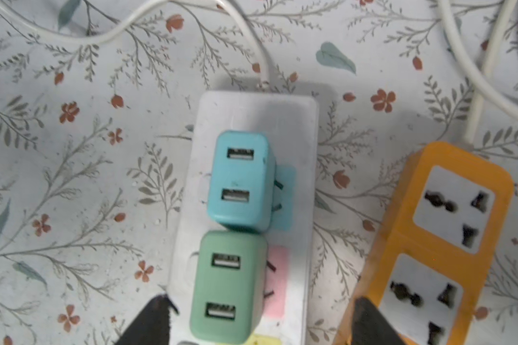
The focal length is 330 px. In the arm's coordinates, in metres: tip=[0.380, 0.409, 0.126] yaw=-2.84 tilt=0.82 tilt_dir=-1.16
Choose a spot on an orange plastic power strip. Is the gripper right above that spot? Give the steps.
Orange plastic power strip: at (462, 264)
Where the gripper would land: (281, 292)
Gap right in the image ≈ 0.095 m
Gap up in the image ≈ 0.015 m
Image right, in the arm's axes = (cos(yaw), sin(yaw)) = (cos(-2.84), sin(-2.84)) = (-0.955, -0.297)
Image up, in the arm's axes = (-sin(yaw), cos(yaw)) = (0.297, -0.955)
Move = gap right × image right + gap up × image up = 0.095 × (-0.955, -0.297) + 0.015 × (0.297, -0.955) = (-0.086, -0.043) m
Target = tip + move = (0.380, 0.409) + (-0.086, -0.043) = (0.294, 0.366) m
Length of the move = √((-0.086)² + (-0.043)²) = 0.096 m
Lined up (within 0.02 m)? 0.096 ≥ 0.02, so no
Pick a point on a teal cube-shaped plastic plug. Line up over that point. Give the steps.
Teal cube-shaped plastic plug: at (227, 309)
Where the gripper would land: (281, 292)
Gap right in the image ≈ -0.020 m
Gap up in the image ≈ -0.002 m
Image right, in the arm's axes = (cos(yaw), sin(yaw)) = (cos(-2.84), sin(-2.84)) = (-0.955, -0.297)
Image up, in the arm's axes = (-sin(yaw), cos(yaw)) = (0.297, -0.955)
Move = gap right × image right + gap up × image up = -0.020 × (-0.955, -0.297) + (-0.002) × (0.297, -0.955) = (0.019, 0.008) m
Target = tip + move = (0.380, 0.409) + (0.019, 0.008) = (0.399, 0.417) m
Length of the move = √(0.019² + 0.008²) = 0.021 m
Lined up already (within 0.02 m)? 0.021 ≥ 0.02, so no
